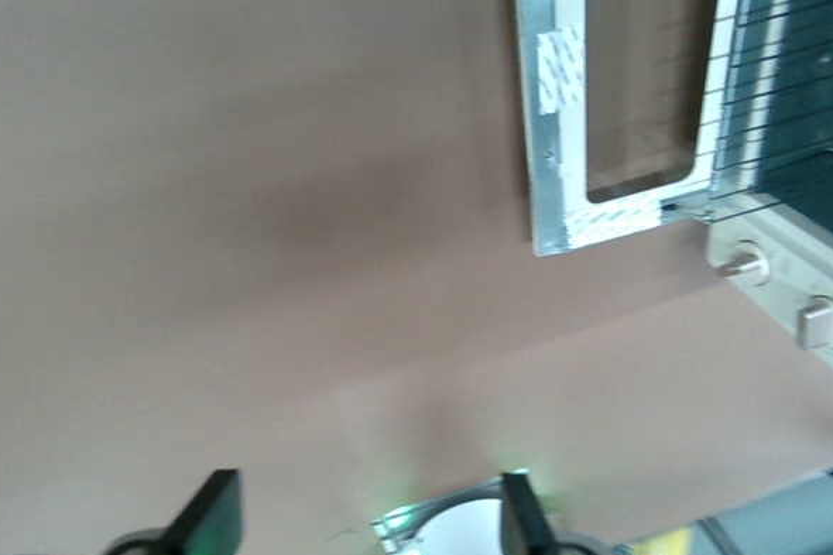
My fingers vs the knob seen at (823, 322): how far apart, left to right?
Right 28cm.
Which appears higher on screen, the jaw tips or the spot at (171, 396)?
The spot at (171, 396).
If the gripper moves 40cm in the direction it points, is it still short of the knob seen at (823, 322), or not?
No.
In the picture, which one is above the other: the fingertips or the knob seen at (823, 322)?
The knob seen at (823, 322).
